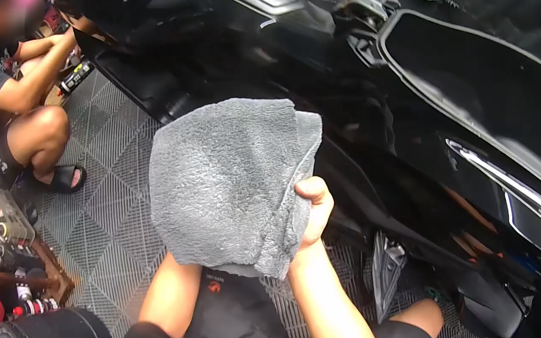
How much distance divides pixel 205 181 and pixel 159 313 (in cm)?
22.9

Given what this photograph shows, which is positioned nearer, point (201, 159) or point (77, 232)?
point (201, 159)

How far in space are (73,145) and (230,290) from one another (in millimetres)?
1039

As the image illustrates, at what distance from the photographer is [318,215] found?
0.957ft

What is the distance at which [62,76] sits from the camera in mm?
1090

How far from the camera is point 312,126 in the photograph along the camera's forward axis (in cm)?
29.9

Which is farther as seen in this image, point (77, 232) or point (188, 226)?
point (77, 232)

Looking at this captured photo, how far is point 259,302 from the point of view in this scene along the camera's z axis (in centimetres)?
49.8

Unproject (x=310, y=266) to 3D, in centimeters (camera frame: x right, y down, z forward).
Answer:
(5.1, 12.3, 31.1)

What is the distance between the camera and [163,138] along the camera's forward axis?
0.30 m

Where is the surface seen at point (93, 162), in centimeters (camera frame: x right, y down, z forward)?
(-76.2, -4.9, 93.7)

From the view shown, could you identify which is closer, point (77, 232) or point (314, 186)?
point (314, 186)

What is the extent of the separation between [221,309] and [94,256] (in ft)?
2.19

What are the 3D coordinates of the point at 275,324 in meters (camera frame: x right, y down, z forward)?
(0.012, 0.338, 0.495)

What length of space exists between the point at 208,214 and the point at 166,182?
62 millimetres

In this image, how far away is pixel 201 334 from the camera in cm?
41.9

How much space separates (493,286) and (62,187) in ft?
4.76

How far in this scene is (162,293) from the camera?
0.34 metres

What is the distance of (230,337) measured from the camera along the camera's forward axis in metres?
0.43

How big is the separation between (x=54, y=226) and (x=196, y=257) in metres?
1.00

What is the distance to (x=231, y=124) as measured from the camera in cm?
27.4
